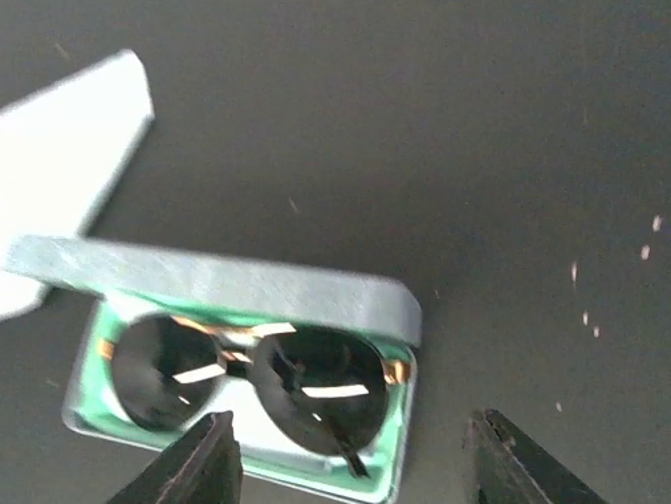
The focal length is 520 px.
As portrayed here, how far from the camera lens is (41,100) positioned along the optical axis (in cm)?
33.0

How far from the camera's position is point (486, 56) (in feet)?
0.865

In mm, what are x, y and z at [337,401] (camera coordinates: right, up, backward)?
(1, -61, -210)

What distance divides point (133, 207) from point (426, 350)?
0.179 metres

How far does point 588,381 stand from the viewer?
211 mm

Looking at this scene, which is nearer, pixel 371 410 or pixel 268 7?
pixel 371 410

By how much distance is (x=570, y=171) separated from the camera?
237 millimetres

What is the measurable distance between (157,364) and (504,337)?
0.515 ft

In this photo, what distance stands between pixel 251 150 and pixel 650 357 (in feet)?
0.697

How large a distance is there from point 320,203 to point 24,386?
187 mm

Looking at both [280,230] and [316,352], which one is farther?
[280,230]

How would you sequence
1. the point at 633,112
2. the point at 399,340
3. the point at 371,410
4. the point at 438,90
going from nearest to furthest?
the point at 399,340 < the point at 371,410 < the point at 633,112 < the point at 438,90

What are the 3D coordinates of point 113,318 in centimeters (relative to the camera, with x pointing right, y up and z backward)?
(-11.0, -3.3, -25.6)

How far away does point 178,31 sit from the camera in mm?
320

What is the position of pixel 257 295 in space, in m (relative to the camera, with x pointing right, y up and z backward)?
(-0.025, -0.014, -0.169)

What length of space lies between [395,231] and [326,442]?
101mm

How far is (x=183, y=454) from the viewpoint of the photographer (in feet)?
0.240

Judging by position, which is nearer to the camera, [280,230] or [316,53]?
[280,230]

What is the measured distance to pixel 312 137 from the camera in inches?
10.83

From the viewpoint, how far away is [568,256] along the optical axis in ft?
0.743

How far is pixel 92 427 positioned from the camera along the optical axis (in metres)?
0.246

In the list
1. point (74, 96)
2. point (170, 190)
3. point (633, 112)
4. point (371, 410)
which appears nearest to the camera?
point (371, 410)

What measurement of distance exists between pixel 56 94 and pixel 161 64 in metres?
0.074
